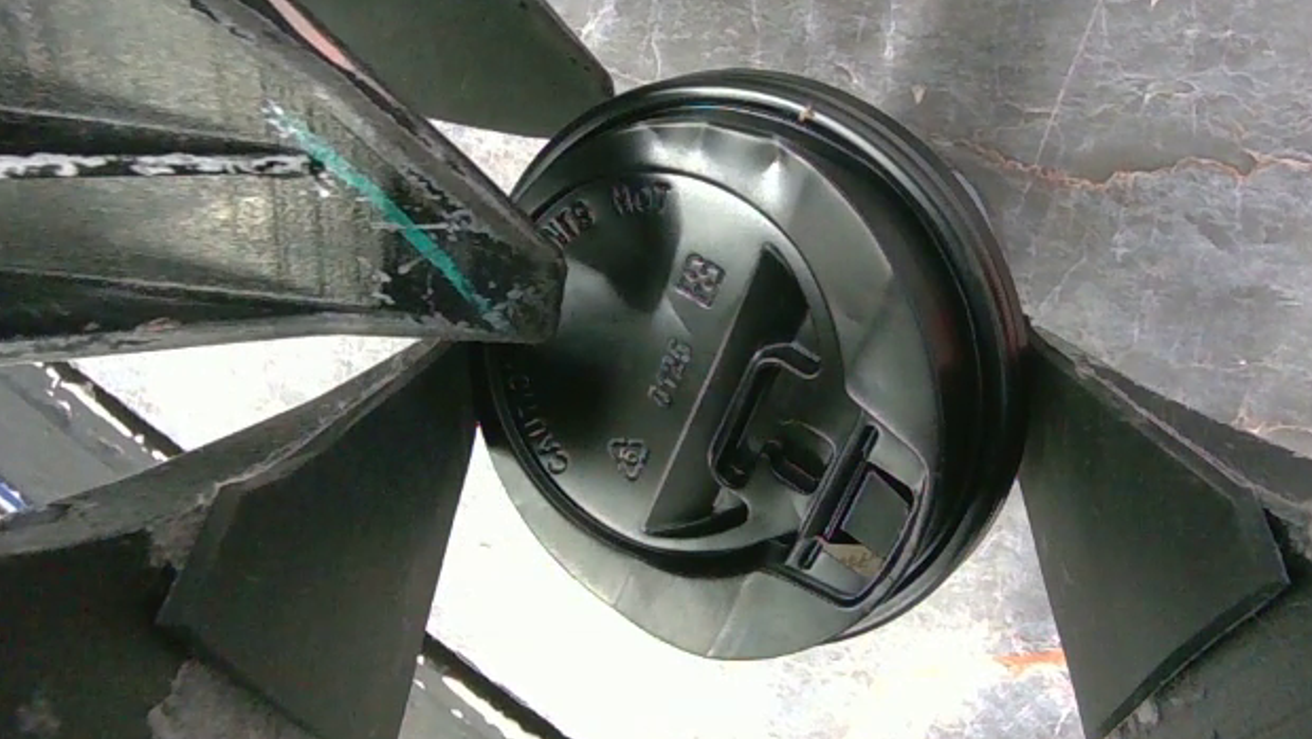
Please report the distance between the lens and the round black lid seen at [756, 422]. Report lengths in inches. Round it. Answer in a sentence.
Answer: The z-distance from the camera to the round black lid seen at [756, 422] is 5 inches.
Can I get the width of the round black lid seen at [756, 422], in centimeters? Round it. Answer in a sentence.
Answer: The round black lid seen at [756, 422] is roughly 8 centimeters across.
